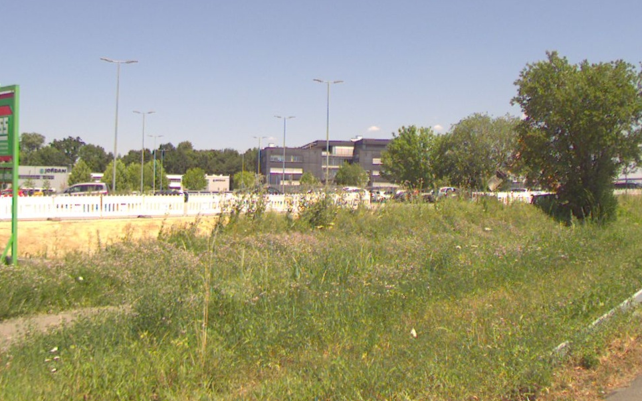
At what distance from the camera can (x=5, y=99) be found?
12.1 meters

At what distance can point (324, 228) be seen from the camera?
18941 millimetres

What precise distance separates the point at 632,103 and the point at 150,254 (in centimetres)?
2509

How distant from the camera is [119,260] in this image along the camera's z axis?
1230 centimetres

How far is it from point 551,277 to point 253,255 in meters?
7.15

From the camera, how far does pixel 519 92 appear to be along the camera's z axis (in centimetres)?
3340

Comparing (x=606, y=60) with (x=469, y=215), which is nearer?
(x=469, y=215)

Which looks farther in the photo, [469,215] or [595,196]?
[595,196]

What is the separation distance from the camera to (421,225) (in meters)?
22.4

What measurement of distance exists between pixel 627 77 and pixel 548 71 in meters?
3.28

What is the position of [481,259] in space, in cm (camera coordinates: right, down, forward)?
(230, 80, 990)

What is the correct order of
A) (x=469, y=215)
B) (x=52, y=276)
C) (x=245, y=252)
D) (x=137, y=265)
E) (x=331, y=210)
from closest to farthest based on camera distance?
1. (x=52, y=276)
2. (x=137, y=265)
3. (x=245, y=252)
4. (x=331, y=210)
5. (x=469, y=215)

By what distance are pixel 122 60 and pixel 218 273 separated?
117ft

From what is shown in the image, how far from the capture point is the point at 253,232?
16.6m

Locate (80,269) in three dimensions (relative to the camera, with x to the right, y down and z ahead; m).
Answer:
(-4.32, 1.19, 11.58)

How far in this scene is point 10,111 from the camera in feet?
39.1

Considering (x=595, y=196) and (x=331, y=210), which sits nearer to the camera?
(x=331, y=210)

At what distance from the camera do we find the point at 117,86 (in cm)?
4517

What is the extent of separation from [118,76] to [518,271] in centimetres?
4087

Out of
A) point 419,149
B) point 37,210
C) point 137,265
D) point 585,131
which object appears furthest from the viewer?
point 419,149

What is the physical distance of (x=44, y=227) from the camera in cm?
2590

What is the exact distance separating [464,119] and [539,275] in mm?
58423

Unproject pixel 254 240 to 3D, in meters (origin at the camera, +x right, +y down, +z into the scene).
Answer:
(-1.60, 0.90, 15.85)
